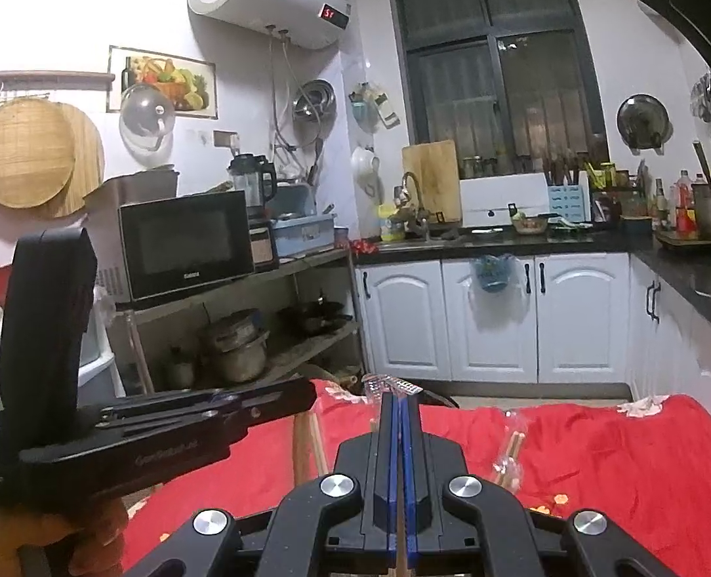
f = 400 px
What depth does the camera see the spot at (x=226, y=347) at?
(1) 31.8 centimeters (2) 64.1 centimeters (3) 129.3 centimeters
3
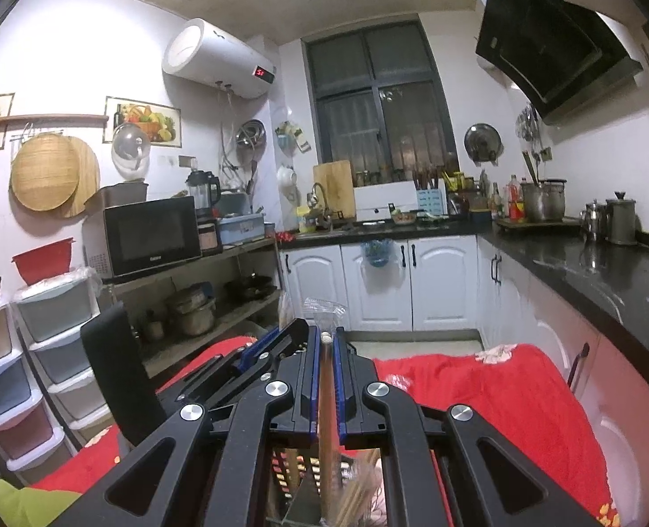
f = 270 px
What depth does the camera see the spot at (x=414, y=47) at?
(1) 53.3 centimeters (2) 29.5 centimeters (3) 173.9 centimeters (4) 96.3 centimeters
3
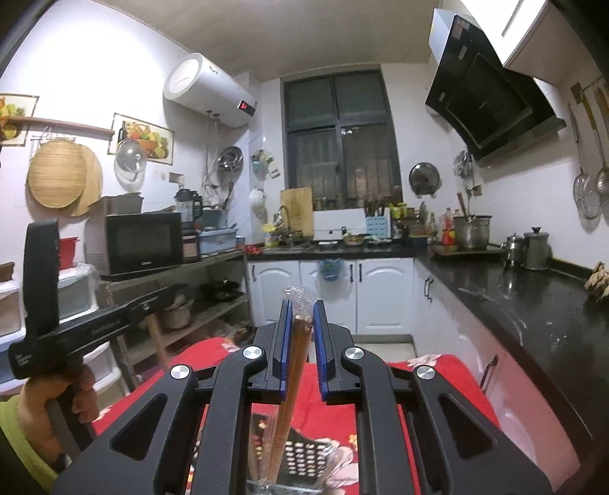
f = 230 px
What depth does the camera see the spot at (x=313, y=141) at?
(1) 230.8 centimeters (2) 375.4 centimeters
1
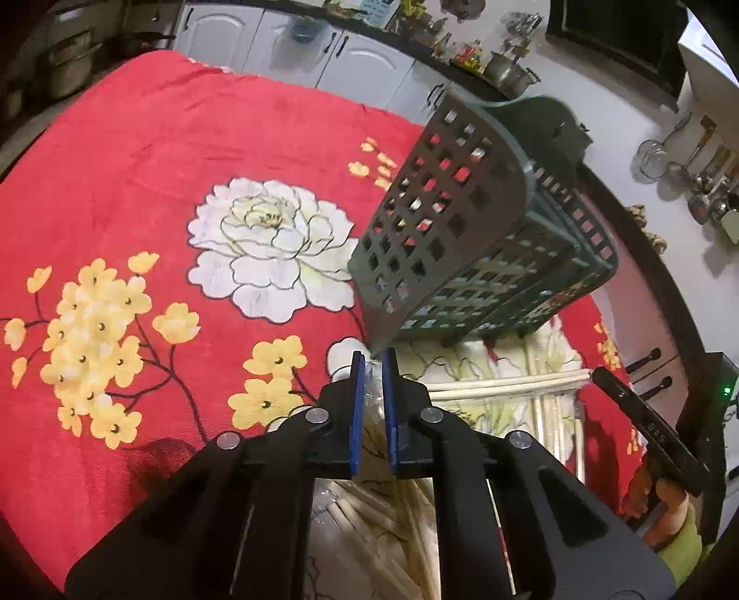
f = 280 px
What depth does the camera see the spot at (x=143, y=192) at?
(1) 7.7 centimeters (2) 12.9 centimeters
2
